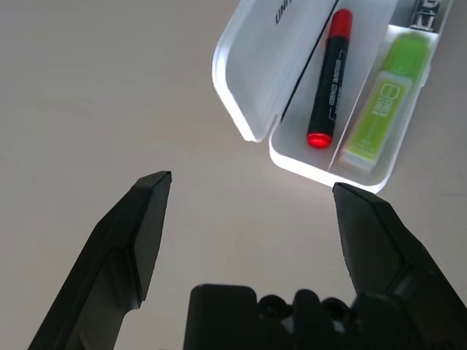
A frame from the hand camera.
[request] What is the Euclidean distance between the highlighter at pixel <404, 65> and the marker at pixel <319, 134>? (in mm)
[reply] 83
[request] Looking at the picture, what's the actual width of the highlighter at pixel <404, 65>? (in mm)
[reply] 26
